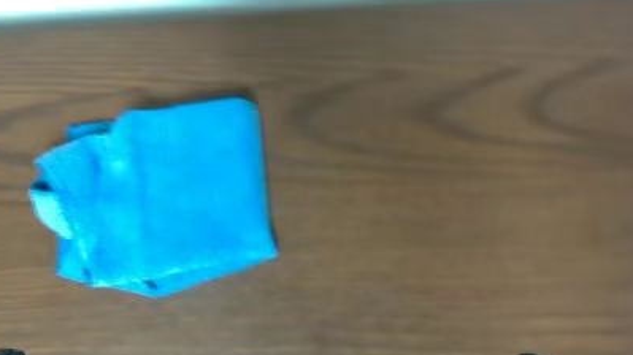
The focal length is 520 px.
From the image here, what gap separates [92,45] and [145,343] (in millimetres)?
261

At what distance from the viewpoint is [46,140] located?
41.6cm

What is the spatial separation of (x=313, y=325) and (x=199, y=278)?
0.097 m

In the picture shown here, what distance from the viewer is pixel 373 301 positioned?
1.349ft

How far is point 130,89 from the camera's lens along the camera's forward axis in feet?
1.424

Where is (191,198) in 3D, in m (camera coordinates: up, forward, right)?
(-0.016, 0.382, -0.095)

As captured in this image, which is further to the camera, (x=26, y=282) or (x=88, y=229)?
(x=26, y=282)

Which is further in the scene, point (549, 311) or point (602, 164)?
point (602, 164)

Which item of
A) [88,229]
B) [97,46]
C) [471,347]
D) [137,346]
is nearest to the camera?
[88,229]

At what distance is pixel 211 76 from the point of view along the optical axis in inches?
17.47

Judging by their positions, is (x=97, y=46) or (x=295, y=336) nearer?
(x=295, y=336)

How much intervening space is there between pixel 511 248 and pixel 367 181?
12.8cm

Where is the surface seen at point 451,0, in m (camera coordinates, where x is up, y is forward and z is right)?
(0.158, 0.482, 0.119)

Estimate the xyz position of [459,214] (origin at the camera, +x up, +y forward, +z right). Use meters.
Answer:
(-0.031, 0.435, 0.115)

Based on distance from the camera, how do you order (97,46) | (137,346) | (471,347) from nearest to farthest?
(137,346)
(471,347)
(97,46)

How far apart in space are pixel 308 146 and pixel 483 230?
0.158 meters

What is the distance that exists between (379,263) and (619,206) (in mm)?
206

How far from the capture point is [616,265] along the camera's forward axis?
0.437 m

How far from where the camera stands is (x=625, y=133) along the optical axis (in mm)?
465

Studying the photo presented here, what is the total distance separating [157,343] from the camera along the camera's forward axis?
0.387 m

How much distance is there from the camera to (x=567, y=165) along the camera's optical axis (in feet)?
1.488

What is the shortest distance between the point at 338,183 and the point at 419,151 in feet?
0.243

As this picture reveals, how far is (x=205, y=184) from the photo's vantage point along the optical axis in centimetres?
38.6
